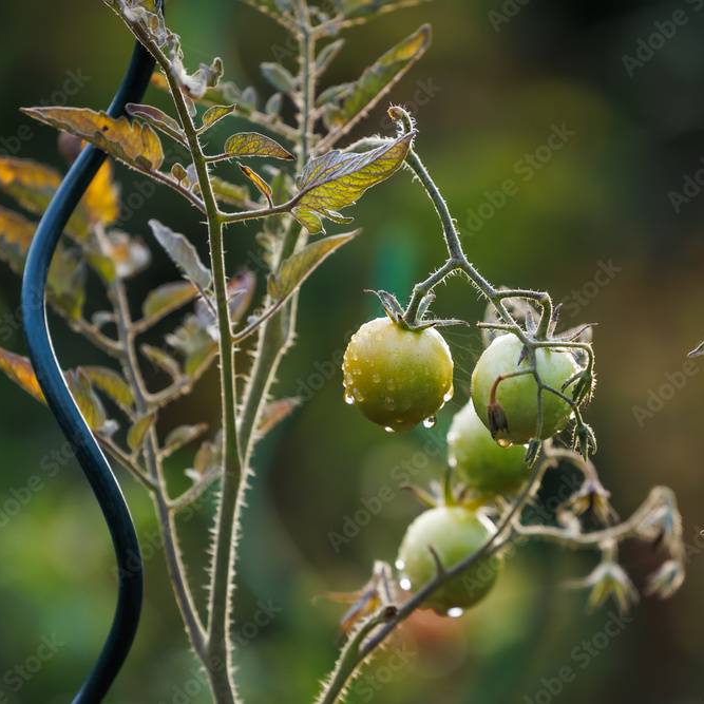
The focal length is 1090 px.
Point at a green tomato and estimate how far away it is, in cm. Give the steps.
Location: (397, 374)
Edge pixels: (348, 344), (443, 402)
Apparent size = √((443 - 348)² + (402 - 344)²) = 111 px
True size ≈ 3.1 cm
Distance = focal length × true size / apparent size = 1090 × 3.1 / 111 = 30.4 cm
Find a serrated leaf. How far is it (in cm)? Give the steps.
Location: (108, 134)
Edge pixels: (23, 108), (164, 155)
Apparent size = √((164 - 23)² + (155 - 108)²) = 149 px
True size ≈ 3.7 cm
Distance = focal length × true size / apparent size = 1090 × 3.7 / 149 = 27.1 cm
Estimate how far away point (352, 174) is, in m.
0.262
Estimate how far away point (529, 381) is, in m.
0.293
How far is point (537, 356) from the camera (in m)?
0.295
